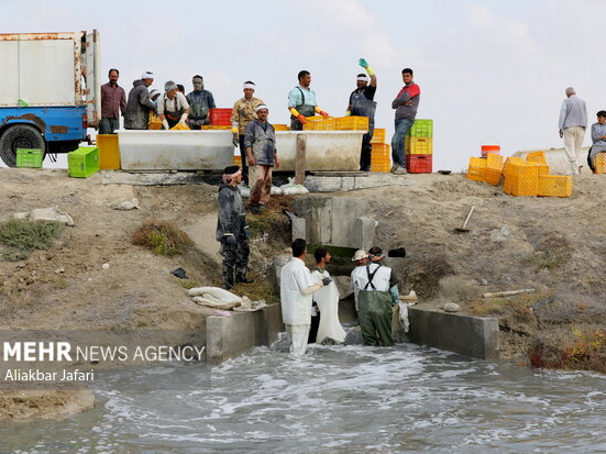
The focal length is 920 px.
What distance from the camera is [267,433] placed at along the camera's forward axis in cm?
917

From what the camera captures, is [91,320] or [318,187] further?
[318,187]

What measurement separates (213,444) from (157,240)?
25.6 feet

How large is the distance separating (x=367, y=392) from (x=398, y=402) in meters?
0.60

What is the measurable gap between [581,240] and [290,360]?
6.69 m

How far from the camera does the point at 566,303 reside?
13.6 meters

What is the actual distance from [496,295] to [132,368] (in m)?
5.78

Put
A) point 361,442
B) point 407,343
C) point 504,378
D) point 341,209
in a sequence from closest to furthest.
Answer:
point 361,442, point 504,378, point 407,343, point 341,209

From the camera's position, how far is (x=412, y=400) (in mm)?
10532

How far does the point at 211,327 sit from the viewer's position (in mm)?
12327

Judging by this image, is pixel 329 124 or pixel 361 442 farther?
pixel 329 124

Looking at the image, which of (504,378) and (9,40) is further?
(9,40)

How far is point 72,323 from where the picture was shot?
13018mm

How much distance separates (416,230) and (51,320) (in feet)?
23.6

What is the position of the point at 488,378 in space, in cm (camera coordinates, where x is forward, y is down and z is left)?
(1160, 191, -234)

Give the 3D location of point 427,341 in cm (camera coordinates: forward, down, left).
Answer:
(1388, 172, -187)

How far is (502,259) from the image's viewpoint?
1597 centimetres

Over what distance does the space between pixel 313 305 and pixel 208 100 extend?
786cm

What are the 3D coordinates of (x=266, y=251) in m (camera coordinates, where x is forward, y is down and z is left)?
(17.39, 0.46, 0.68)

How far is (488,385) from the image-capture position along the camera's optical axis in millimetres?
11222

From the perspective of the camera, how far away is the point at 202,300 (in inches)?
547

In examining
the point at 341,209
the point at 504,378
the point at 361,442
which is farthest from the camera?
the point at 341,209

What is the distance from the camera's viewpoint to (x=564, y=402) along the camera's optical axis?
33.6 feet
